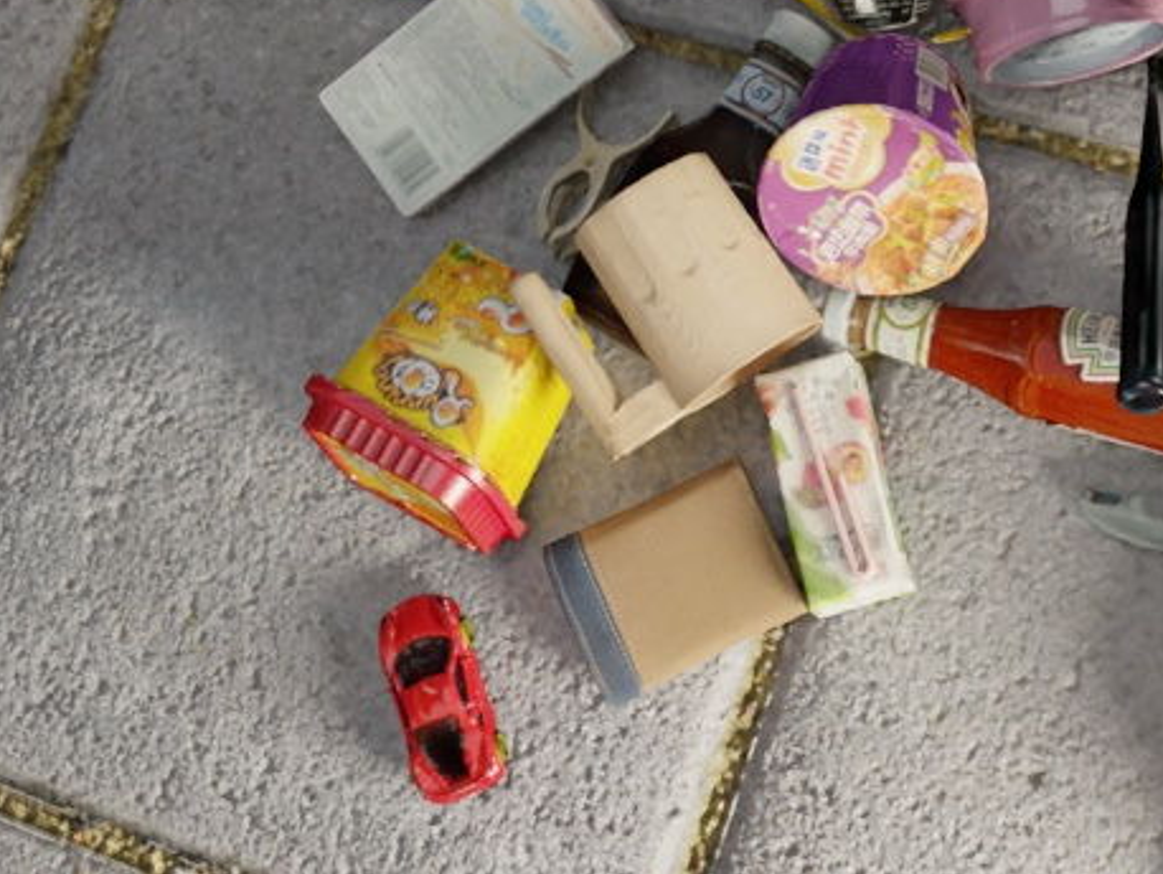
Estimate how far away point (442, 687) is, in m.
1.17
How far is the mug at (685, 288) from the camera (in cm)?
114.8
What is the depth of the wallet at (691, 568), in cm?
117.6
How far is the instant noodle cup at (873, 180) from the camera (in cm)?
116.3
